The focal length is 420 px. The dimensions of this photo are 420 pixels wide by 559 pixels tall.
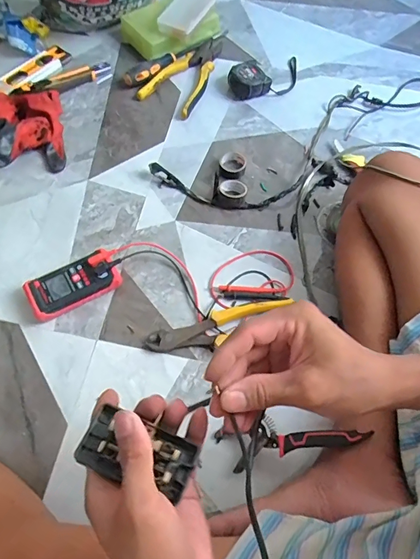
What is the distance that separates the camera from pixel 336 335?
0.284m

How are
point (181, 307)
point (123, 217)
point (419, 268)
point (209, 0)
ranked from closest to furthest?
point (419, 268) → point (181, 307) → point (123, 217) → point (209, 0)

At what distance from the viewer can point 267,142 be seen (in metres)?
0.718

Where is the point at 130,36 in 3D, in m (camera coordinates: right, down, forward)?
(-0.150, -0.456, 0.782)

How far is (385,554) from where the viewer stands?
35.4 cm

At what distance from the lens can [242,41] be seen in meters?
0.811

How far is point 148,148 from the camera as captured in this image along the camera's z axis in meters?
0.699

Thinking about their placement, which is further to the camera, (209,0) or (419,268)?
(209,0)

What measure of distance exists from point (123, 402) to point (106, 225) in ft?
0.870

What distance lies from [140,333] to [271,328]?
31.2 centimetres

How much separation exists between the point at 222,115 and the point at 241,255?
0.927 ft

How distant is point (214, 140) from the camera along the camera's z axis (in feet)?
2.327

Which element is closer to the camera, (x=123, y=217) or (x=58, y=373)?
(x=58, y=373)

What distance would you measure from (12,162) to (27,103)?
0.371 feet

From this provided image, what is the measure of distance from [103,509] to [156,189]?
49.6cm

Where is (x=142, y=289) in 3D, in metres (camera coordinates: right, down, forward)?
(-0.096, 0.014, 0.593)

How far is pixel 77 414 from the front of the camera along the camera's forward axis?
19.97 inches

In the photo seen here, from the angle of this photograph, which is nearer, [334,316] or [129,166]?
[334,316]

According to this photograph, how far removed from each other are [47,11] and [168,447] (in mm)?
863

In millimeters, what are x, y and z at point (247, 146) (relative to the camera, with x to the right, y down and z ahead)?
(64, -229, 715)

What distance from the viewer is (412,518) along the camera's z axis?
36.5cm

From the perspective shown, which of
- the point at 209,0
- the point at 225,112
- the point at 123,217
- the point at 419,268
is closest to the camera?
the point at 419,268

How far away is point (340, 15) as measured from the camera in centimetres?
87.6
